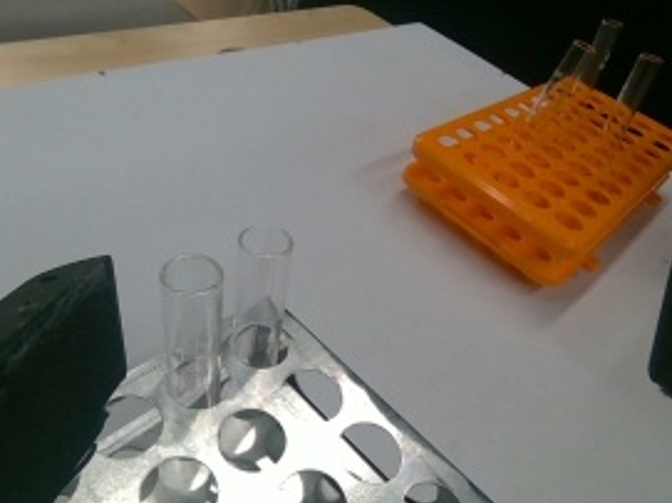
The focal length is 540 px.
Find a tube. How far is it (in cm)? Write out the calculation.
Position in the image: (266, 244)
Opposite edges: (237, 295), (284, 300)
Span in pixels = √((284 - 237)² + (300 - 295)²) = 47 px
True span ≈ 1.3 cm
Depth = focal length × true span / span in pixels = 540 × 1.3 / 47 = 14.9 cm
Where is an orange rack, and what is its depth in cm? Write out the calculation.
Position in the image: (539, 182)
Opposite edges: (467, 115), (624, 219)
Span in pixels = √((624 - 467)² + (219 - 115)²) = 188 px
True span ≈ 12.5 cm
Depth = focal length × true span / span in pixels = 540 × 12.5 / 188 = 35.9 cm
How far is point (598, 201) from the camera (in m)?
0.345
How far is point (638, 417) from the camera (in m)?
0.284
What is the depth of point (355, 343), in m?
0.276
